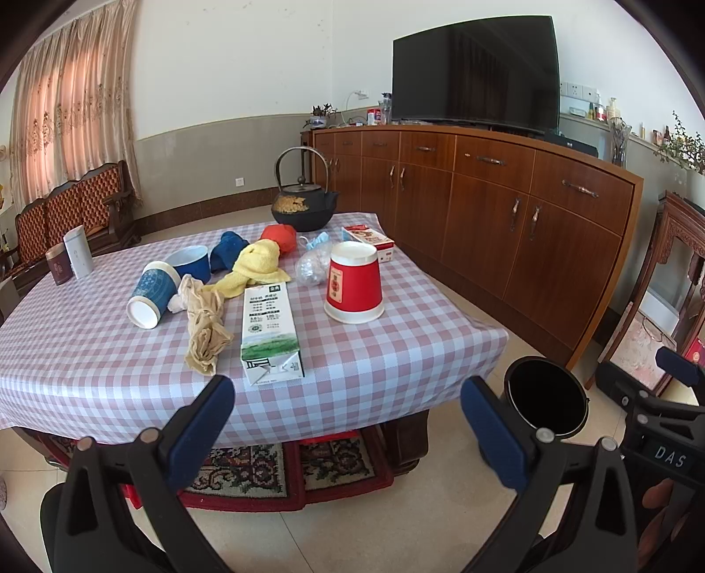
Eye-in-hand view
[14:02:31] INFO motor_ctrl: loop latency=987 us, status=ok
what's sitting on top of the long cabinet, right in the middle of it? a big flat-screen tv is sitting on top of the cabinet.
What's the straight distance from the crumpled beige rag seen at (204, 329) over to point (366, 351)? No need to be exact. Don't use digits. seventeen centimetres
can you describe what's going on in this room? it's a living room with a table under a checked cloth, covered in cups, crumpled cloths, a carton and a dark kettle. behind it there's a long cabinet with a tv, a carved sofa by the curtains, and a black bin on the tiled floor. parts of a gripper show at the bottom and right edges.
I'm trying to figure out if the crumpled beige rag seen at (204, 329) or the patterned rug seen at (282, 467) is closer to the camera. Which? the crumpled beige rag
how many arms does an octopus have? eight
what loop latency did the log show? 987 us
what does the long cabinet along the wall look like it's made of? it looks like it's made of reddish-brown wood.
